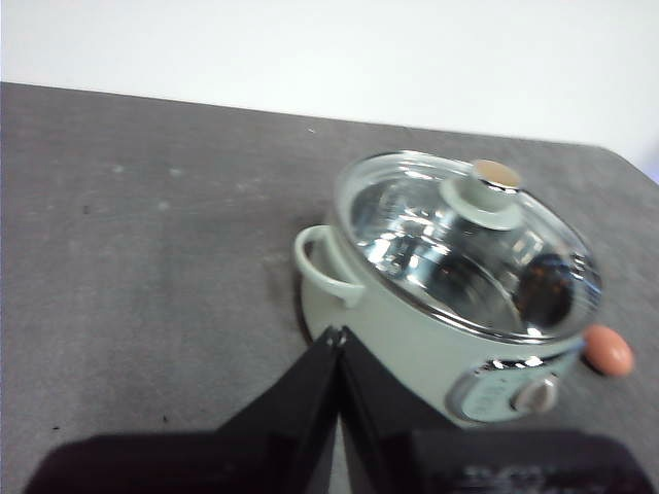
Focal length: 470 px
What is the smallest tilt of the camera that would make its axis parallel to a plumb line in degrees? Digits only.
51
